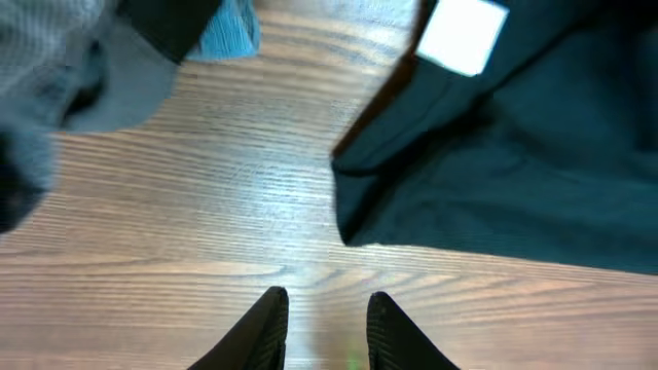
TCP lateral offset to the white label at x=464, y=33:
right: 6.4 centimeters
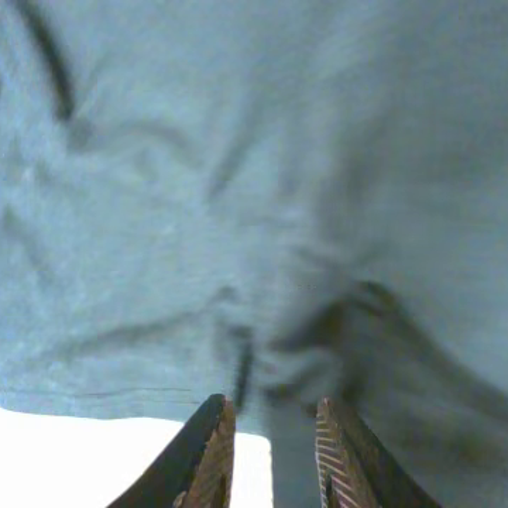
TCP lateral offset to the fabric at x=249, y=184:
left: 1.2 centimeters
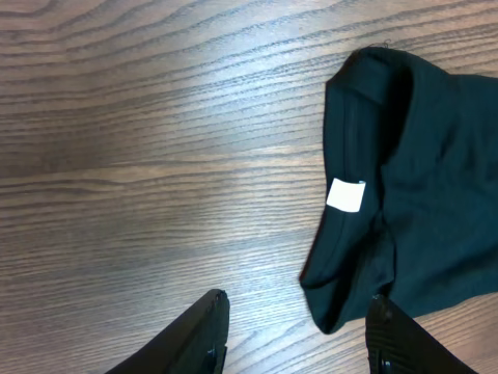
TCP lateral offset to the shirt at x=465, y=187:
right: 16.1 centimeters
